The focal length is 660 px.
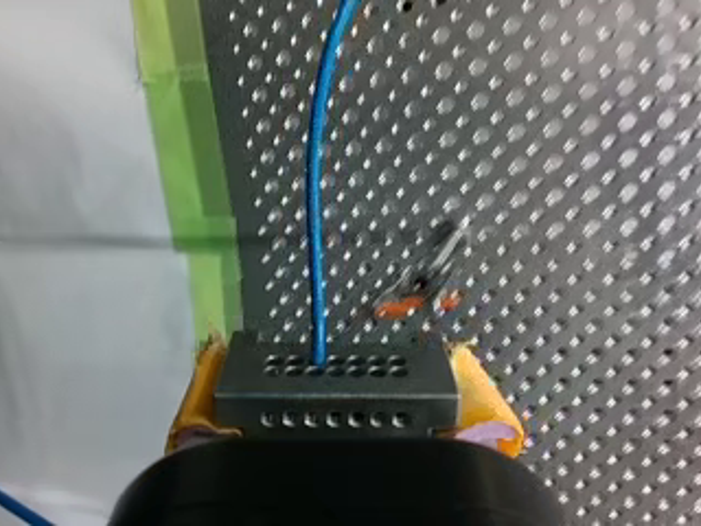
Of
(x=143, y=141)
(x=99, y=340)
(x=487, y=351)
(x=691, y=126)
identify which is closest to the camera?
(x=691, y=126)

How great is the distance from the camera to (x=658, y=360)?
0.41 meters

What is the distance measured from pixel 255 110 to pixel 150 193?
0.341 feet

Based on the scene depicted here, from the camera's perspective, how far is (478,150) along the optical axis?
0.40 m

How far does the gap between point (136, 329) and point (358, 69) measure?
0.26 metres

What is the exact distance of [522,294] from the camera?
0.42 meters

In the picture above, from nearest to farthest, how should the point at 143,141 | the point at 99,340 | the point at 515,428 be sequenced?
the point at 515,428, the point at 143,141, the point at 99,340

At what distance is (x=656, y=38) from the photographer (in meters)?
0.37

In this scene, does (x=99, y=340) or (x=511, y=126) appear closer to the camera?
(x=511, y=126)

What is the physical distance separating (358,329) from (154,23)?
248 millimetres

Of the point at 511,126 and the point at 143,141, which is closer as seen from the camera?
the point at 511,126

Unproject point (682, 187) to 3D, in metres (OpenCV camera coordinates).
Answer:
(0.185, -0.042, 0.379)

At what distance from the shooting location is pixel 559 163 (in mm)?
396

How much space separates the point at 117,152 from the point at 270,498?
0.44 meters

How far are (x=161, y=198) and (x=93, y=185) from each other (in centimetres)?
5.8

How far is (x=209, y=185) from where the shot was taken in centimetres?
46.0

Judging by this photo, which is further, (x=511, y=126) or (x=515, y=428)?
(x=511, y=126)

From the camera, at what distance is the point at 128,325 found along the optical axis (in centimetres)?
51.1

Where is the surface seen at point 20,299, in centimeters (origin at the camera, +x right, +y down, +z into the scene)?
(-27.4, 3.0, 53.9)

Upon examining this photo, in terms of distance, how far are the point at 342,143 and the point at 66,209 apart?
0.746 ft

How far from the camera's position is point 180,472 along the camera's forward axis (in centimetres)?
8.4

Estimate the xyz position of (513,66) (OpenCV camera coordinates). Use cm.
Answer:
(9.4, -11.3, 39.0)

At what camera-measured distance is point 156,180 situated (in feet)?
1.54
